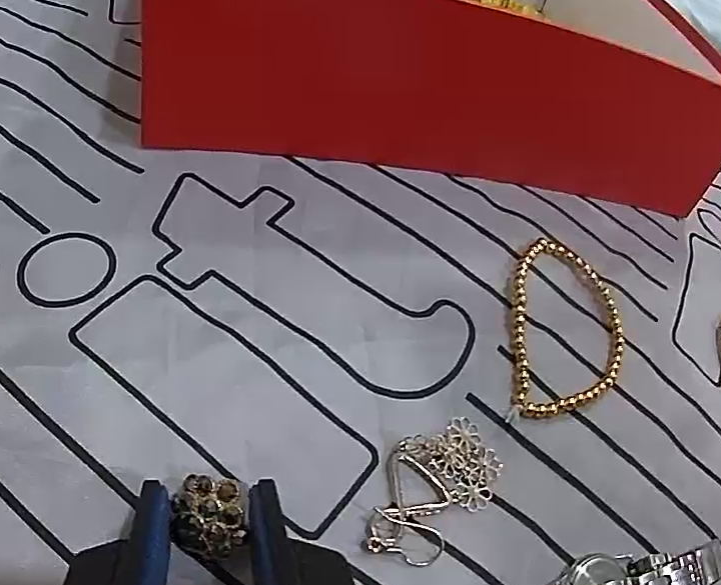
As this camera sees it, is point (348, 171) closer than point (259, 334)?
No

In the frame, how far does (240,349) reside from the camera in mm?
146

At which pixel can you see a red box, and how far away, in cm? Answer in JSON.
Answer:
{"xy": [408, 109], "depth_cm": 18.5}

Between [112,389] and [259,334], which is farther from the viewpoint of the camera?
[259,334]

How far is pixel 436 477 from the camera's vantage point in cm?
14.1

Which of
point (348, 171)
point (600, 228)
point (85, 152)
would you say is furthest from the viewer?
point (600, 228)

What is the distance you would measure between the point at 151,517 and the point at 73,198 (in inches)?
3.99

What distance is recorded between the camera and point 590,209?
223 mm

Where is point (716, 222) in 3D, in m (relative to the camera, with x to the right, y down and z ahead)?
(0.170, -0.035, 0.254)

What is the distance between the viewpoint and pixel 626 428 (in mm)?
167

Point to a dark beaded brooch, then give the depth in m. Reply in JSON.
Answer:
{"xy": [206, 512], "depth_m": 0.117}

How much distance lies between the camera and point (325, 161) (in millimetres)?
198

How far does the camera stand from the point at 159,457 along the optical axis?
0.12 meters

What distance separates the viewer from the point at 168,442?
12.7 centimetres

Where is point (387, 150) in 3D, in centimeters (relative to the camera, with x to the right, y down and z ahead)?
(1.0, -4.6, 19.8)

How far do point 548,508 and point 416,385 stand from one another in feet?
0.15

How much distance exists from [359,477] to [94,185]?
0.364ft

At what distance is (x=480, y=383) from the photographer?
161mm

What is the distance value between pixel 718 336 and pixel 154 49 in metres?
0.21
